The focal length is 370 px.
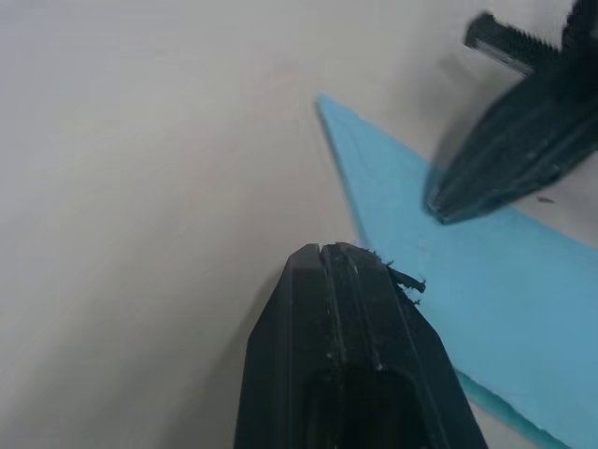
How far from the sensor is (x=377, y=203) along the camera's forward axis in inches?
4.68

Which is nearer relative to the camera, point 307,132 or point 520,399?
point 520,399

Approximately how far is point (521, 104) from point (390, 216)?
5.5 centimetres

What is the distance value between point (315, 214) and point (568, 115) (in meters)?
0.08

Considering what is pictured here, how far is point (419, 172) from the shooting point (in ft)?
0.42

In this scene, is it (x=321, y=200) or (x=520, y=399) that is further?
(x=321, y=200)

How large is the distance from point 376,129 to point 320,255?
0.08 metres

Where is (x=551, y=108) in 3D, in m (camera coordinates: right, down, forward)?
(0.077, -0.035, 0.110)

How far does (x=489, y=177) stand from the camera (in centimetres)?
11.0

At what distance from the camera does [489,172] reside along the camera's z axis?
0.11m

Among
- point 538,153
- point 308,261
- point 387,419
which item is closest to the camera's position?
point 387,419

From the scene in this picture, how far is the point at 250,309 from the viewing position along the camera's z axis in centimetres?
9.6

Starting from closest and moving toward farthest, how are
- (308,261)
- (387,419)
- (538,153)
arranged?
(387,419) → (308,261) → (538,153)

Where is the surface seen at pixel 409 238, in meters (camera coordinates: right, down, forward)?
(0.033, 0.005, 0.112)

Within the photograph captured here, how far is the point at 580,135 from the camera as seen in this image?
0.11 metres

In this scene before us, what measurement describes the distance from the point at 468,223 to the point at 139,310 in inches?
4.06

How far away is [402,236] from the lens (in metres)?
0.11

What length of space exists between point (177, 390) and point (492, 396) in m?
0.07

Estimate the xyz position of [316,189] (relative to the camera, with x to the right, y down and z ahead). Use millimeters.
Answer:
(6, -12, 124)

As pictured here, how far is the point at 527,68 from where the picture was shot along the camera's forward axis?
0.13 metres

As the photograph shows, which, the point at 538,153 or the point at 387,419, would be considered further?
the point at 538,153

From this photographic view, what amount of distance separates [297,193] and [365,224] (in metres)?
0.03

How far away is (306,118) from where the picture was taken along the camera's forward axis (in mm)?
142
